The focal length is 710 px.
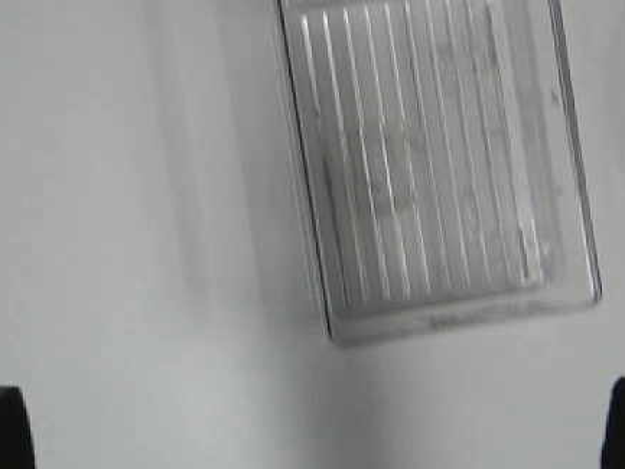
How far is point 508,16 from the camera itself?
0.386m

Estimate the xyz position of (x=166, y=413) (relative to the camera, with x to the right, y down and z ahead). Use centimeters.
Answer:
(-7.5, 9.3, 36.8)

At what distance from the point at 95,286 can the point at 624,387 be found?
300mm

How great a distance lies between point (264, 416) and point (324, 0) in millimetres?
222

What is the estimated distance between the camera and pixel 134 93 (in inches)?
14.61

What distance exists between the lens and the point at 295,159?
1.236 feet

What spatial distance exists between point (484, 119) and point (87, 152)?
8.27 inches

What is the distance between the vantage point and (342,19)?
382mm

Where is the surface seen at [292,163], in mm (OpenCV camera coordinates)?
(-11, -37, 376)

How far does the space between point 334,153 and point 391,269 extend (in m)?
0.069

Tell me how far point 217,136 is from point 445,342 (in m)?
0.163

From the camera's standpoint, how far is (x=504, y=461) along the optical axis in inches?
14.99

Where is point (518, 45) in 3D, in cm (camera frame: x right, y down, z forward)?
(11.1, -10.1, 38.5)

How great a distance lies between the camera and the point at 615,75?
15.39 inches

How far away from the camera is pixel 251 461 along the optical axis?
14.60 inches

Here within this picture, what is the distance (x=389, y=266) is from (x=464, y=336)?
0.056 m

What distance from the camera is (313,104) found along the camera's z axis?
0.380 m

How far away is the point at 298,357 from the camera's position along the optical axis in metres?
0.374
